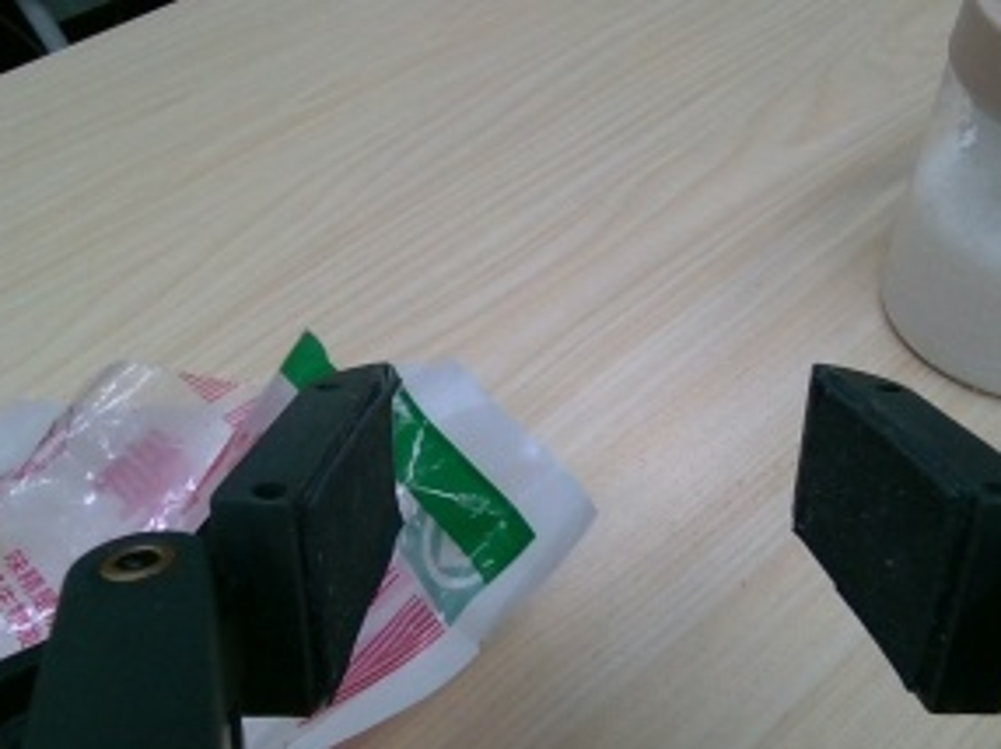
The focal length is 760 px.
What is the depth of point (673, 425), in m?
0.218
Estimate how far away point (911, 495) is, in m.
0.081
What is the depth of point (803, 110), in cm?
30.4
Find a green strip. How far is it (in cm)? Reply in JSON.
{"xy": [453, 491], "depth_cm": 13.2}
